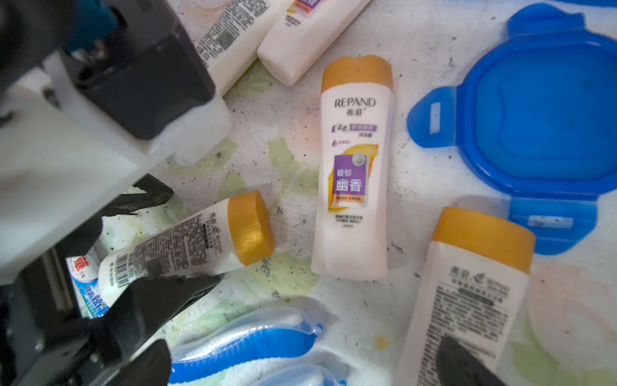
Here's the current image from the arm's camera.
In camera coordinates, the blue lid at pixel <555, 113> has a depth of 14 cm.
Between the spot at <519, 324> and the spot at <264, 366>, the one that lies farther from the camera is the spot at <264, 366>.
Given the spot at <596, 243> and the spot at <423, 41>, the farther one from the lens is the spot at <423, 41>.
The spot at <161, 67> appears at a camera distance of 8 cm.
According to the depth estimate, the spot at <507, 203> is 14 cm from the camera.
